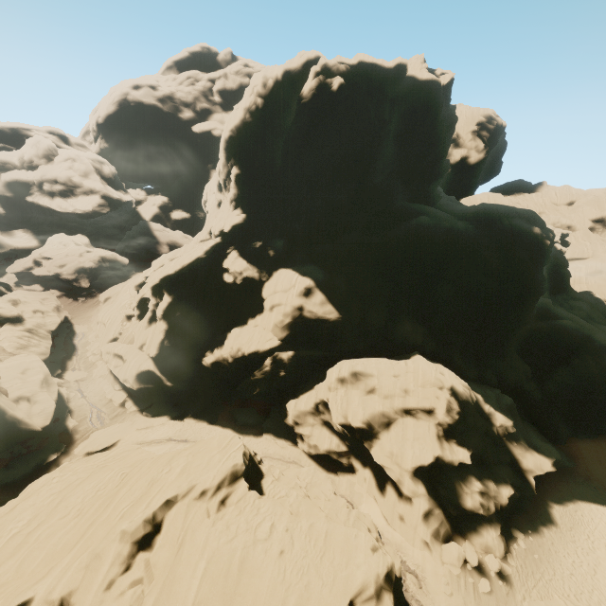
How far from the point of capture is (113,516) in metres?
14.3

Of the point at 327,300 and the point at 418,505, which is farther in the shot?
the point at 327,300

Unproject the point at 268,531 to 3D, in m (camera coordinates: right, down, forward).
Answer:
(-1.51, 10.00, 13.25)

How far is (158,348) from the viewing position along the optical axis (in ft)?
127

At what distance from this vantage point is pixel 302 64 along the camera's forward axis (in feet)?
113

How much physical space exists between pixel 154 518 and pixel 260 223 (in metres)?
34.0

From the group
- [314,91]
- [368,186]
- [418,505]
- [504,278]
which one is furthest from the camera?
[368,186]

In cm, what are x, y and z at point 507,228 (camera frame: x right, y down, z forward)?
(2643, -958, 3906)

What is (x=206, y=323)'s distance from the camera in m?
38.8

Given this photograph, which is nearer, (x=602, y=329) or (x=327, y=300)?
(x=327, y=300)

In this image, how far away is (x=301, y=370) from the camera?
3597 centimetres

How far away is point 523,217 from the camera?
135ft

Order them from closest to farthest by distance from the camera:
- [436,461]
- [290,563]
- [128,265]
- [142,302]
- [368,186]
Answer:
[290,563], [436,461], [368,186], [142,302], [128,265]

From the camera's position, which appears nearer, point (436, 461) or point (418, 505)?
point (418, 505)

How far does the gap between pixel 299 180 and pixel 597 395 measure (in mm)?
44339

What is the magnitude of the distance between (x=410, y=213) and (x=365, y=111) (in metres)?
14.6

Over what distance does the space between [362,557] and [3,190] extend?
355ft

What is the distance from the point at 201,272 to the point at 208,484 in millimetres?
28110

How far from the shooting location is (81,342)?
1882 inches

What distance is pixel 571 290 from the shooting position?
177 feet

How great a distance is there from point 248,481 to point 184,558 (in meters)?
4.11

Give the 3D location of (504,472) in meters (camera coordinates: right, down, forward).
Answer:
(18.27, 15.35, 27.52)

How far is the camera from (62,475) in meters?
19.8
